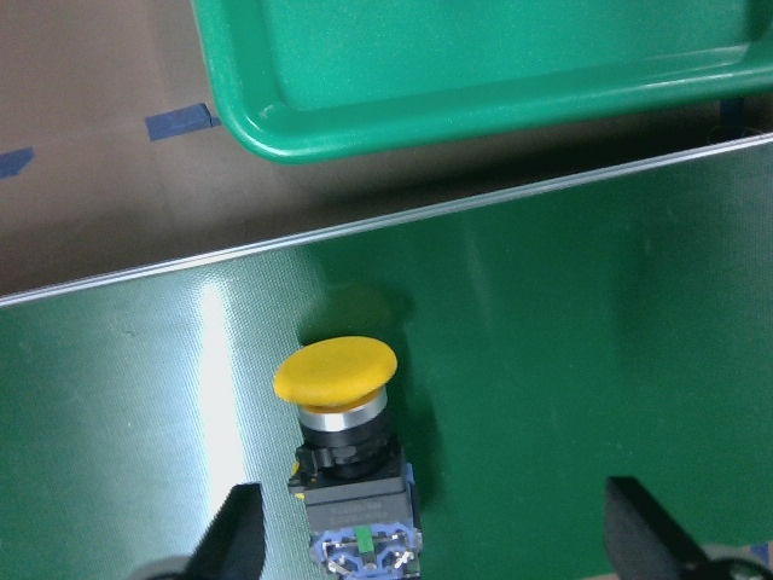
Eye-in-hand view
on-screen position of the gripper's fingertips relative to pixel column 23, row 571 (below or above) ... above
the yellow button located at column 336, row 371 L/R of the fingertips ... left
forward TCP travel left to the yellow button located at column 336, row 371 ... 1.5 cm
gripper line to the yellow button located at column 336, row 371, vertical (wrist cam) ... 3.1 cm up
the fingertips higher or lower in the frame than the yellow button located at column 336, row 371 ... lower
